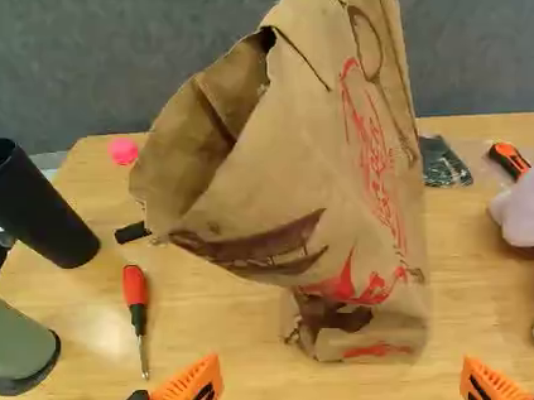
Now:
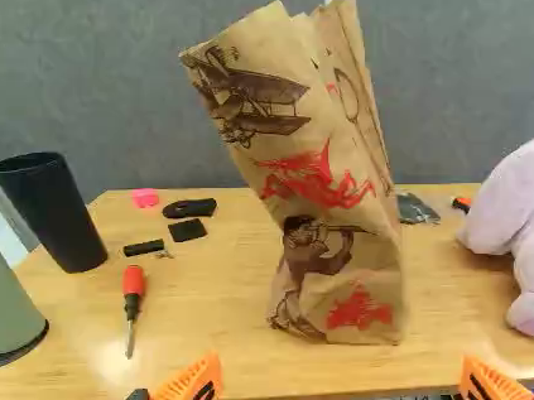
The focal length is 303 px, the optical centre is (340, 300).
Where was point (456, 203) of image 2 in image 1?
[494, 153]
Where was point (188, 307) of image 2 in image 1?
[196, 315]
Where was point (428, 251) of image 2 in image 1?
[454, 232]
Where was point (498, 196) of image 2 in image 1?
out of view
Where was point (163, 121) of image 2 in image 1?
[128, 45]
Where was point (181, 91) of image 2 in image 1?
[143, 1]
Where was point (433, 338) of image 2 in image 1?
[453, 356]
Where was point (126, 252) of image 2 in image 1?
[119, 239]
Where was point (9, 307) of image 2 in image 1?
[14, 339]
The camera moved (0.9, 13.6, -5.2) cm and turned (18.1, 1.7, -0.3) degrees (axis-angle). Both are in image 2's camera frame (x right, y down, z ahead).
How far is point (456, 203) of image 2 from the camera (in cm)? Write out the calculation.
Same point in image 1: (494, 153)
Lens distortion: small
With the camera's turn undone = (494, 153) rotated by (-18.1, -1.7, 0.3) degrees = (470, 260)
Disparity in y = 260 − 203 = 57 px
Pixels from centre = 260 − 300 = -40 px
Depth = (focal length × move down − pixels from centre × move ahead) ÷ disparity = (303 × 13.6 − (-40) × (-5.2)) ÷ 57 = (4120.8 − 208) ÷ 57 = 3912.8 ÷ 57 = 68.6 cm
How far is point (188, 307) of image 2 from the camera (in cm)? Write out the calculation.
Same point in image 1: (196, 315)
Lens distortion: small
With the camera's turn undone = (196, 315) rotated by (-18.1, -1.7, 0.3) degrees = (174, 416)
Disparity in y = 416 − 307 = 109 px
Pixels from centre = 416 − 300 = 116 px
Depth = (focal length × move down − pixels from centre × move ahead) ÷ disparity = (303 × 13.6 − 116 × (-5.2)) ÷ 109 = (4120.8 − (-603.2)) ÷ 109 = 4724 ÷ 109 = 43.3 cm
